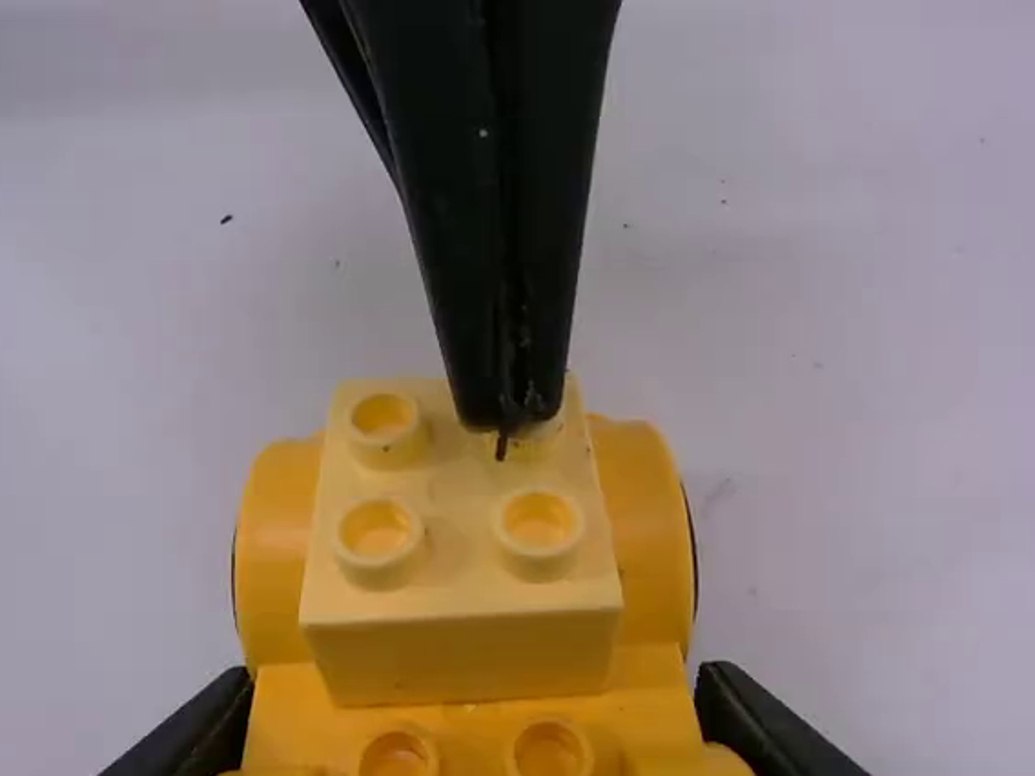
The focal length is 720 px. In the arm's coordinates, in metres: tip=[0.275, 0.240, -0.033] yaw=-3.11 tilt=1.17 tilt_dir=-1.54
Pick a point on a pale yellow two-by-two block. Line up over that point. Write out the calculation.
Pale yellow two-by-two block: at (460, 636)
Going straight down, the gripper lands at: (490, 707)
Gap right in the picture: about -0.003 m
Gap up in the picture: about -0.001 m
Picture right, in the arm's axes = (cos(yaw), sin(yaw)) = (cos(-3.11), sin(-3.11)) = (-1.000, -0.032)
Picture up, in the arm's axes = (-sin(yaw), cos(yaw)) = (0.032, -1.000)
Move = gap right * picture right + gap up * picture up = -0.003 * (-1.000, -0.032) + (-0.001) * (0.032, -1.000) = (0.003, 0.001) m
Goal = tip + move = (0.275, 0.240) + (0.003, 0.001) = (0.278, 0.241) m
Distance to move = sqrt(0.003^2 + 0.001^2) = 0.003 m
Already lined up (within 0.02 m)? 0.003 < 0.02, so yes
